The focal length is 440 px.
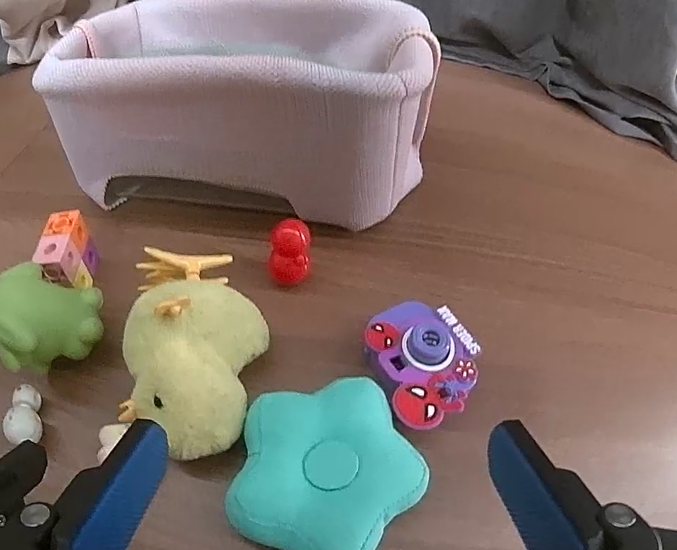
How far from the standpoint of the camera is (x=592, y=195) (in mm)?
325

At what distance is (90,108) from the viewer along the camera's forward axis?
20.5cm

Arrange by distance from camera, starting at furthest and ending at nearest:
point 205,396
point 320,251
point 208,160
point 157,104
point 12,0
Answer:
1. point 12,0
2. point 320,251
3. point 208,160
4. point 157,104
5. point 205,396

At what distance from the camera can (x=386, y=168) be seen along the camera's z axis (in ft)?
0.75

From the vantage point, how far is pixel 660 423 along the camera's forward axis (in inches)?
7.57

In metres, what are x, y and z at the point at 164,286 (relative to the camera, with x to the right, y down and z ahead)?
(-0.072, 0.004, 0.174)

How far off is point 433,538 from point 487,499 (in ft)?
0.10

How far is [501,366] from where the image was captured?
21.4 centimetres

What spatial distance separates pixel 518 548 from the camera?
152mm

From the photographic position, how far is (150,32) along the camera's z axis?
0.917 ft

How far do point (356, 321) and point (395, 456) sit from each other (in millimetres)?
84

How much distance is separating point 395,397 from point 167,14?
1.018 ft

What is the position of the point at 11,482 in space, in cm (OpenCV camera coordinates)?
(-10.9, 6.8, 10.5)

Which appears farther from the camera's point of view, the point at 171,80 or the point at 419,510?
the point at 171,80

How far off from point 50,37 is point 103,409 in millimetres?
590

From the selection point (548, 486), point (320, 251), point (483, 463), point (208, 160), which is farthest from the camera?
point (320, 251)

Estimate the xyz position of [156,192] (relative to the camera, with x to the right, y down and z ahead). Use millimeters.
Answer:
(-117, -54, 266)

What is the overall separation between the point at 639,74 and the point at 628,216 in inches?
7.49

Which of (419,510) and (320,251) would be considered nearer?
(419,510)

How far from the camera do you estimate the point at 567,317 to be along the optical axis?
238mm

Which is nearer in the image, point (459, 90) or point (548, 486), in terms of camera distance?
point (548, 486)

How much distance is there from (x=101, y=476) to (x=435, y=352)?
14.5cm

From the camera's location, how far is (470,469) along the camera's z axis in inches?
6.99
